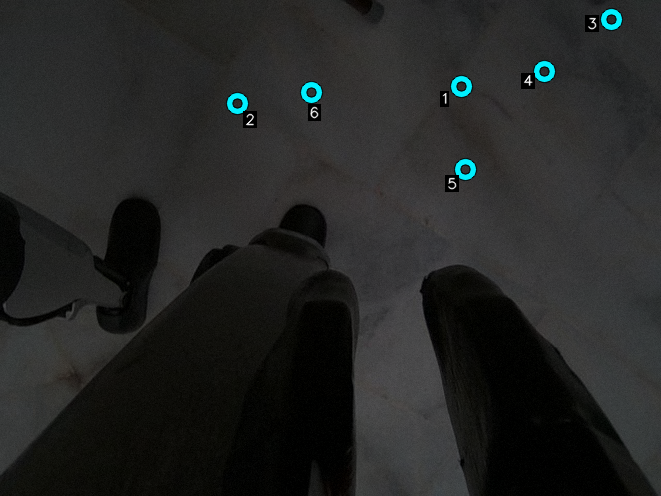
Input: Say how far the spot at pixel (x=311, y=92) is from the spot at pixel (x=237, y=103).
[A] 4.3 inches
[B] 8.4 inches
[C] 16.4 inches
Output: A
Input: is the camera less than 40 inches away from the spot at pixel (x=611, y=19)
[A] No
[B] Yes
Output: B
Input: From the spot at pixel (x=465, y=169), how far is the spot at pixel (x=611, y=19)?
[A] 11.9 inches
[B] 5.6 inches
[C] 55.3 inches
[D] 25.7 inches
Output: A
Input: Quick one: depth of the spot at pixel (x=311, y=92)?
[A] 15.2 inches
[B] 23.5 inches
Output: B
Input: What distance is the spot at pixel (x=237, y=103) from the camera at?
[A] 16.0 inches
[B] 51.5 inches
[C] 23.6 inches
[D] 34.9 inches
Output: C
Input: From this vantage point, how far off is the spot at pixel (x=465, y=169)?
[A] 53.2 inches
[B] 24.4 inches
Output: B
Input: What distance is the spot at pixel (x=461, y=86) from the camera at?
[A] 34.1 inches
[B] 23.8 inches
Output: B
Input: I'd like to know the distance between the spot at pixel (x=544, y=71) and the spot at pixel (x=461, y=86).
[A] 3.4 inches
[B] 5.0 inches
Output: B
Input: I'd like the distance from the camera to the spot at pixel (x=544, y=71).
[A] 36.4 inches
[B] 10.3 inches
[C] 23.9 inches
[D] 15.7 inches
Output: C
